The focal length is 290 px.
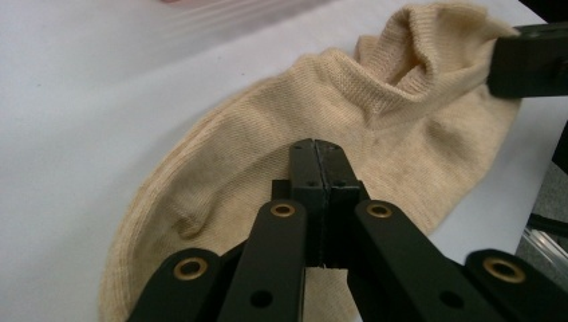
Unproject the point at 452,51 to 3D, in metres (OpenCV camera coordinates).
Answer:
(0.065, -0.042, 0.112)

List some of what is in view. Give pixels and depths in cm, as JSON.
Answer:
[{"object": "beige sock", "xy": [268, 154], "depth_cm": 9.9}, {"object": "white desk", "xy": [101, 101], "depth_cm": 10.6}]

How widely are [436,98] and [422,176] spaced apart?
1.37 inches

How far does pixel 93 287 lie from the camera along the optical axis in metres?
0.080

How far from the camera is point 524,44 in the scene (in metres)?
0.102

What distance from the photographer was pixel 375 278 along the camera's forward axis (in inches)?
2.40

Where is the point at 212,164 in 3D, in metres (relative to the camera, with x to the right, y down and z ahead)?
(-0.022, 0.001, 0.090)

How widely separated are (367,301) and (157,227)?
5.7 centimetres

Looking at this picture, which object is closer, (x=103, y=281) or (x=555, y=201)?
(x=103, y=281)

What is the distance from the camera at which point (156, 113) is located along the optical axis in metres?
0.110

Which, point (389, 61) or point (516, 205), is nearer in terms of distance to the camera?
point (389, 61)

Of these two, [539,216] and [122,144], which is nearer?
[122,144]

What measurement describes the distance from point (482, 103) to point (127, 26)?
156mm

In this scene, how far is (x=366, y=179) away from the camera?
0.110 metres

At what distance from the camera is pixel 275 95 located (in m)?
0.100

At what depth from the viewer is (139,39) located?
0.407ft

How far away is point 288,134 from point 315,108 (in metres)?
0.014

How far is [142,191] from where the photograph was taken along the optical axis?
8.0cm
